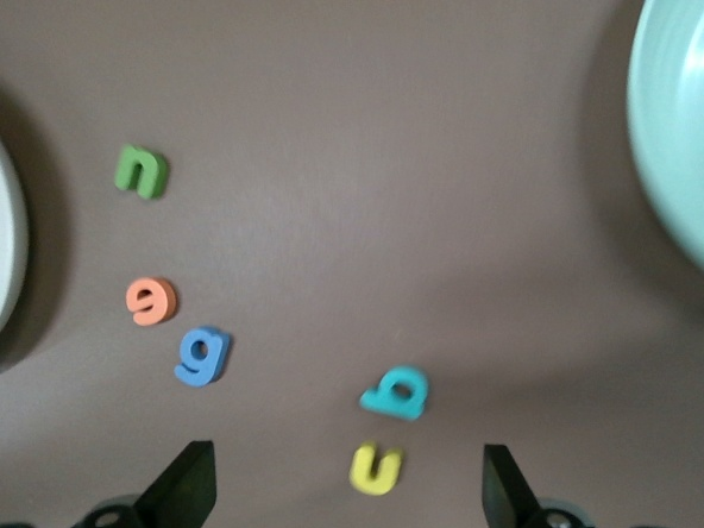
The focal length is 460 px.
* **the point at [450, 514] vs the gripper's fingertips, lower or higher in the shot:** lower
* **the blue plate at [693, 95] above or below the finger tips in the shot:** above
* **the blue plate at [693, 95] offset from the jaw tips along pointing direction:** 2.1 in
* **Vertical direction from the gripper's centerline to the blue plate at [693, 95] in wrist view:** up
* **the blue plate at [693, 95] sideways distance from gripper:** right 5.8 in
